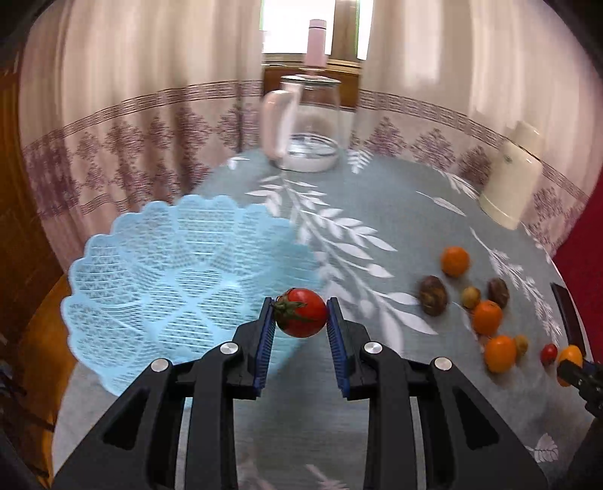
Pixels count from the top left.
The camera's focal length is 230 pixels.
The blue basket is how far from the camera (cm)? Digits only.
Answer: 17.5
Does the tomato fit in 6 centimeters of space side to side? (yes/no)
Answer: Yes.
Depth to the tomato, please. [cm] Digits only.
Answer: 10.6
